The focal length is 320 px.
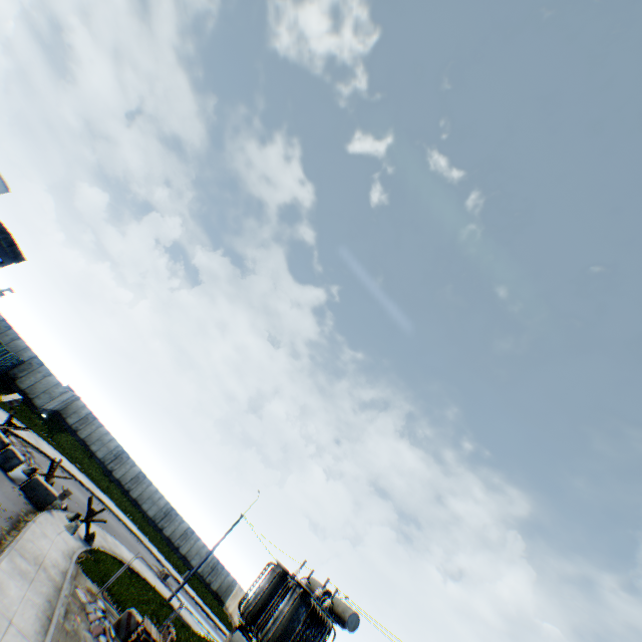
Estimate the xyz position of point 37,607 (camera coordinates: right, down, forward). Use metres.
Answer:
(-9.79, 9.89, 11.09)

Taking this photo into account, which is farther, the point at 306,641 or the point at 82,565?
the point at 82,565

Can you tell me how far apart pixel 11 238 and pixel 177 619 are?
2777 centimetres

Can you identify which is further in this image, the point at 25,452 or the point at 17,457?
the point at 25,452

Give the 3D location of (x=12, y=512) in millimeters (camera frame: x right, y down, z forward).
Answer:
(-14377, 8906, 14961)

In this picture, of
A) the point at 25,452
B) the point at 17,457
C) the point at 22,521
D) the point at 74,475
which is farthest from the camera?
the point at 74,475

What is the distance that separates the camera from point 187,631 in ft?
72.1

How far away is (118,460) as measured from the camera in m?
45.5

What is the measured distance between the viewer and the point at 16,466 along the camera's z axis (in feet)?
58.3

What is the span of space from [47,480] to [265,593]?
600 inches

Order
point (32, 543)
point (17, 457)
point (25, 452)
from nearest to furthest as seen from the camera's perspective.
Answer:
1. point (32, 543)
2. point (17, 457)
3. point (25, 452)

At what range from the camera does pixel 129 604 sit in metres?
17.2

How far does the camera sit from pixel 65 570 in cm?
1472

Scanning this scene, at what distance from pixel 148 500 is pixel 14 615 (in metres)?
42.7

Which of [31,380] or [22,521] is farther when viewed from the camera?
[31,380]

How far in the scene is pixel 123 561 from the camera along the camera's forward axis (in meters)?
23.2

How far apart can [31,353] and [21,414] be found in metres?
8.10

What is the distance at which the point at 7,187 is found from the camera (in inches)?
1672

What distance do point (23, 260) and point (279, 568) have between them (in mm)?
25570

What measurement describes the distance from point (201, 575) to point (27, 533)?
43.4 meters

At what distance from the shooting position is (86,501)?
27.2 m

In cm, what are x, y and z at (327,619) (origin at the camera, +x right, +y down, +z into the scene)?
(30, 1365, 1468)

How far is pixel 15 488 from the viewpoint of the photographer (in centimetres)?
1709
